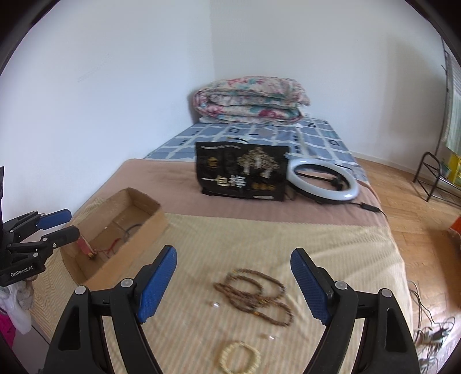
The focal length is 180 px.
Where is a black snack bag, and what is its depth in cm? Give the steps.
Pixel: (231, 169)
Opposite edges: (196, 166), (286, 174)
Apparent span = sqrt((286 - 196)^2 + (174 - 166)^2) = 90 px
Physical span ≈ 22.6 cm
Distance = focal length * physical span / apparent span = 180 * 22.6 / 90 = 45.2 cm
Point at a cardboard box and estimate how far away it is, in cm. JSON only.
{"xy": [130, 206], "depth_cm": 44.2}
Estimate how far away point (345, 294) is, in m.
0.060
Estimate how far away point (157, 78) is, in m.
0.710
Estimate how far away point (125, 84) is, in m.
0.541
